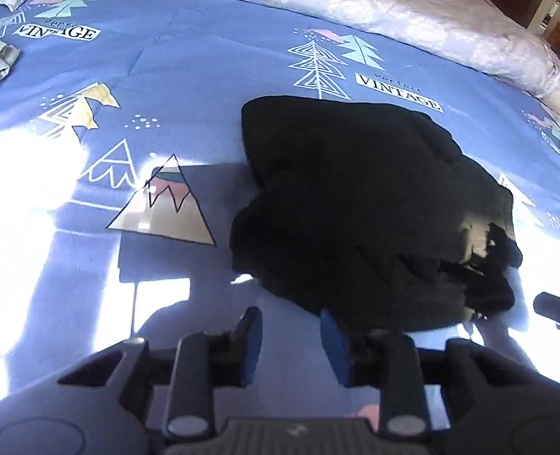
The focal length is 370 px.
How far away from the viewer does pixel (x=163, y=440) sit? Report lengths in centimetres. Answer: That's 5.7 cm.
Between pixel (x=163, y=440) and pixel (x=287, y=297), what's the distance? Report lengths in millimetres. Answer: Somewhere around 205 mm.
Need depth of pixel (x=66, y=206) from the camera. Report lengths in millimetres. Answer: The depth is 268 mm.
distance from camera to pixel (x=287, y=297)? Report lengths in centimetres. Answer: About 26.1 cm from the camera.
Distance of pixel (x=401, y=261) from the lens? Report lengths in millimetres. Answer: 268 mm or so.
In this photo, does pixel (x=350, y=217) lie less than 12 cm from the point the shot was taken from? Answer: No
